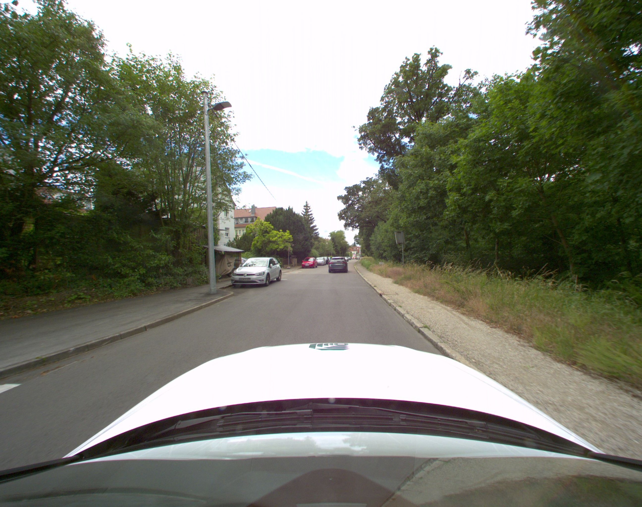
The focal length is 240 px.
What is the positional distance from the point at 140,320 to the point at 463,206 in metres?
10.9

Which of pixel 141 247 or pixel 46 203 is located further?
pixel 141 247

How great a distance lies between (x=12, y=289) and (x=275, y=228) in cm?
2958

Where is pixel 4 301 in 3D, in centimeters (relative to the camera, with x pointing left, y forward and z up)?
(786, 588, -119)

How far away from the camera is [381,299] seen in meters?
8.25

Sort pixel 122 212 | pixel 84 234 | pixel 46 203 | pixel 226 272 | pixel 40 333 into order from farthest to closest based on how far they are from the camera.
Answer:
pixel 226 272
pixel 122 212
pixel 84 234
pixel 46 203
pixel 40 333

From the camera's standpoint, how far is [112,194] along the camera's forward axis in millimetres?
8247

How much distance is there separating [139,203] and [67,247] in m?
3.40

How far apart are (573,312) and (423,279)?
18.1ft

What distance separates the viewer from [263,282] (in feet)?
38.2

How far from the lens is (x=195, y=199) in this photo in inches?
482

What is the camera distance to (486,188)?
940 cm

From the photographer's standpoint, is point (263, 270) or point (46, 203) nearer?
point (46, 203)

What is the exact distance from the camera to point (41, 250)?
730 centimetres

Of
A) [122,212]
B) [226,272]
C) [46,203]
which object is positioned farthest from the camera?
[226,272]

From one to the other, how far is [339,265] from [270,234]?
38.2 ft

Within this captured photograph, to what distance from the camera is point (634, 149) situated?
3.50 meters

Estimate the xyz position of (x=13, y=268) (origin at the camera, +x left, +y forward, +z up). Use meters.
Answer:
(8.66, 6.67, -0.45)

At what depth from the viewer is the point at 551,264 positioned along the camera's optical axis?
444 inches

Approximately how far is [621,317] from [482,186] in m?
7.91

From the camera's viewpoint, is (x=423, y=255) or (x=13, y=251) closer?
(x=13, y=251)

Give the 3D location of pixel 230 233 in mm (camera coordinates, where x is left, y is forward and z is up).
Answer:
(14293, 36193, 2718)

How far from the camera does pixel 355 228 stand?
5581cm
